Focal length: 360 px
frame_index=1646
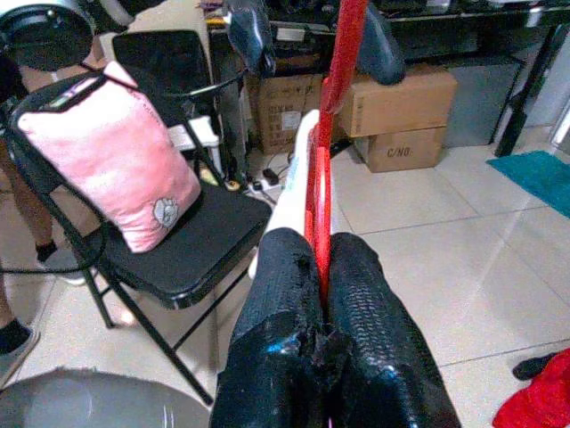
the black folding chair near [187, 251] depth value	0.824m
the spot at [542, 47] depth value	1.453m
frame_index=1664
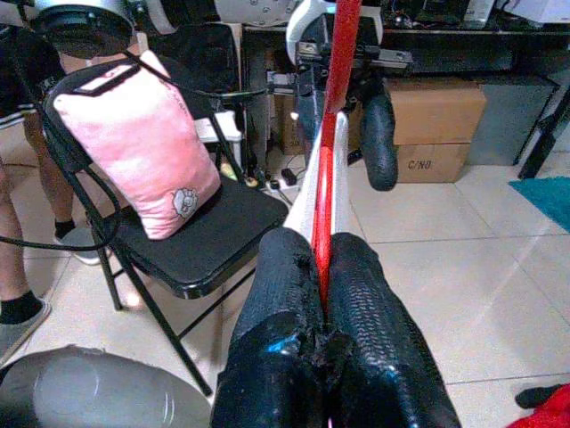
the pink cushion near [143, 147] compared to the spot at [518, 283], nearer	the pink cushion near [143, 147]
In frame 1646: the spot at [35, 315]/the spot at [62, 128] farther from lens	the spot at [35, 315]
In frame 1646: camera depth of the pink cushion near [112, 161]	0.740m
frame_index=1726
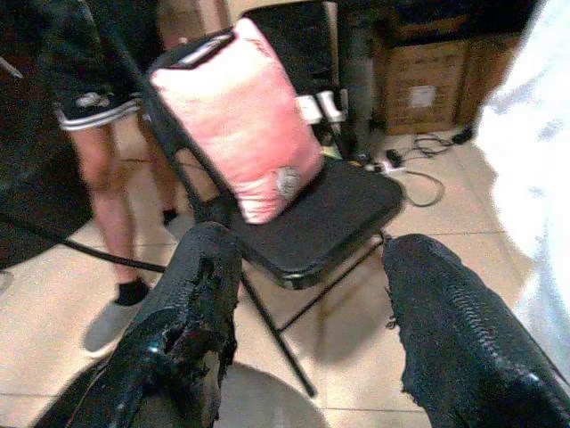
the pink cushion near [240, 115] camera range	0.695m
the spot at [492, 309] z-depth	0.066m
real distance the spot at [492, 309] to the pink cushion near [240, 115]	0.672m
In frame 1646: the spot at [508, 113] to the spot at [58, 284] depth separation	0.379m
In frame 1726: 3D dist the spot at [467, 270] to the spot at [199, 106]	0.656m
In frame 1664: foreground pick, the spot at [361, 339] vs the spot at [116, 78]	the spot at [361, 339]
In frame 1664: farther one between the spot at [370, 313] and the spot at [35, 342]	the spot at [35, 342]
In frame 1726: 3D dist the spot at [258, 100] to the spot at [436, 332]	0.686m
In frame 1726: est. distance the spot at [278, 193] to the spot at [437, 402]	0.688m
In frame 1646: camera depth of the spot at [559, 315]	1.039m
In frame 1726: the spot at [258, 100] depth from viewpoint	0.707m
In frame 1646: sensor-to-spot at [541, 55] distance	1.464m
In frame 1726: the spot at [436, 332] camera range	0.068m
